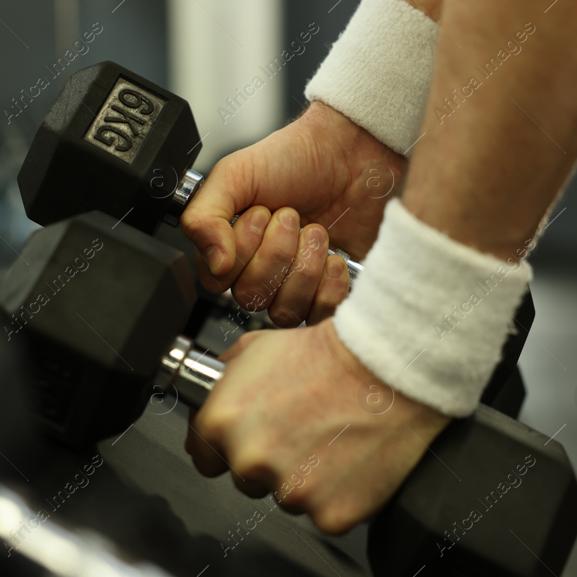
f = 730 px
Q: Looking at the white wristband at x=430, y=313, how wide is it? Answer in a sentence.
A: The true width of the white wristband at x=430, y=313 is 2.9 in.
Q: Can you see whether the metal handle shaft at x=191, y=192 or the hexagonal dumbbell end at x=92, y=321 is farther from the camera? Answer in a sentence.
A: Between the metal handle shaft at x=191, y=192 and the hexagonal dumbbell end at x=92, y=321, the more distant from the lens is the metal handle shaft.
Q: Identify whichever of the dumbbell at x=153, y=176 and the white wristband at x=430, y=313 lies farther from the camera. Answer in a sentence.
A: Of the dumbbell at x=153, y=176 and the white wristband at x=430, y=313, the one farther from the camera is the dumbbell.
